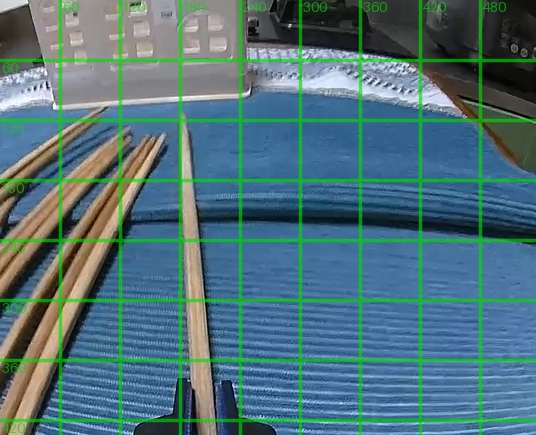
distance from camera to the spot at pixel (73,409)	11.5cm
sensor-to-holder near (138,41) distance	28.8cm
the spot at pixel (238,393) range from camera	12.9cm
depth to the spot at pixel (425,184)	21.8cm
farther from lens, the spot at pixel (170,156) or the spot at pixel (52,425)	the spot at pixel (170,156)
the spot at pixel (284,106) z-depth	31.8cm
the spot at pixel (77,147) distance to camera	25.7cm
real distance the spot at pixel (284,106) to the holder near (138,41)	13.3cm
